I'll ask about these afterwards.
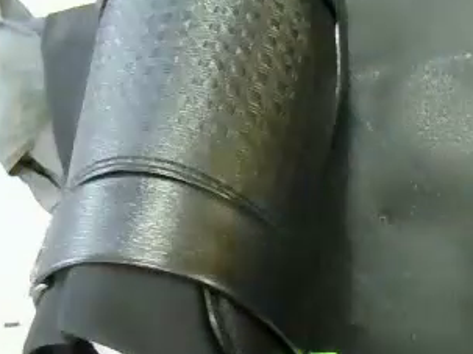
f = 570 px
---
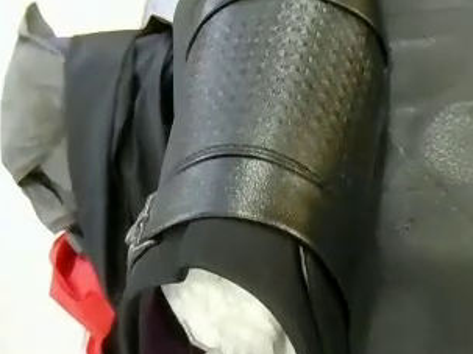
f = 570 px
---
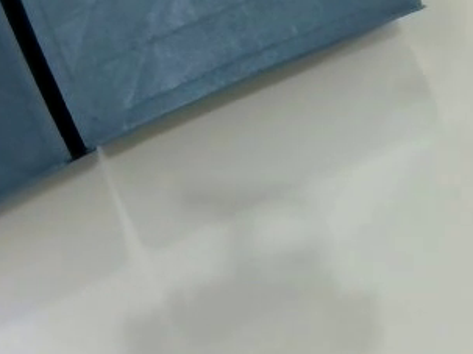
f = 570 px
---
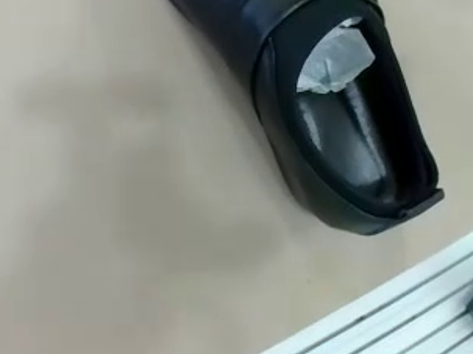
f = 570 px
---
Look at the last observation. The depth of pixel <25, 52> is 30.0 centimetres.
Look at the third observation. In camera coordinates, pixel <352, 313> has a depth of 35.7 centimetres.
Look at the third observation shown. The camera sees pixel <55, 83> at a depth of 31.7 centimetres.
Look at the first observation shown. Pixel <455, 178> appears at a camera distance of 16.8 centimetres.
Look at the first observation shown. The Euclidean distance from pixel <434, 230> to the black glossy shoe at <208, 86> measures 8.5 centimetres.
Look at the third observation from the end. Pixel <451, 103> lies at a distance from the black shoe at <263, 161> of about 9.5 centimetres.
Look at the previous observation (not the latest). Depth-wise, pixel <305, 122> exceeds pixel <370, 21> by 6.0 centimetres.
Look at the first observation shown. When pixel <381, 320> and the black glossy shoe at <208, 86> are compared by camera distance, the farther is pixel <381, 320>.
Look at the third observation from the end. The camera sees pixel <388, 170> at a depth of 22.8 centimetres.
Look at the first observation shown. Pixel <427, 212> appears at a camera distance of 17.3 centimetres.
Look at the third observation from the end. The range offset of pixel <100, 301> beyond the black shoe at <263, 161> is 58.4 centimetres.
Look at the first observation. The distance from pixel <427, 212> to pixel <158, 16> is 10.1 centimetres.
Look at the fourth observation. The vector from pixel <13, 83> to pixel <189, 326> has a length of 18.0 centimetres.
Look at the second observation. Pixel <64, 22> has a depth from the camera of 201.6 centimetres.
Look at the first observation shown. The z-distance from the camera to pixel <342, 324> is 18.8 centimetres.
